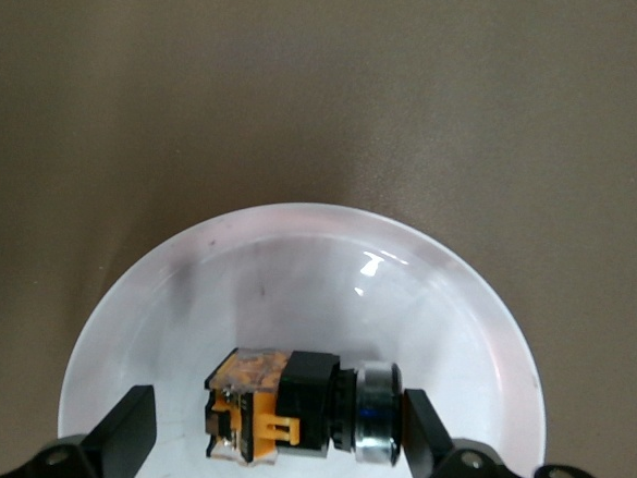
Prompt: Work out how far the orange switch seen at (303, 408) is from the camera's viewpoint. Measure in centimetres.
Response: 14.1 cm from the camera.

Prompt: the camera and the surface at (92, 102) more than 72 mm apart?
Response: Yep.

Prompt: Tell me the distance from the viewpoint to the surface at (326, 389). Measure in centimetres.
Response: 14.3 cm from the camera.

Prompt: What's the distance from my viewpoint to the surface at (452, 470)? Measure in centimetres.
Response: The camera is 10.1 cm from the surface at (452, 470).

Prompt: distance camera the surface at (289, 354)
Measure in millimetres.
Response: 163 mm from the camera.

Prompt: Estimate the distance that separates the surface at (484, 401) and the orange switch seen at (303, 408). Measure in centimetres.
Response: It comes to 7.8 cm.

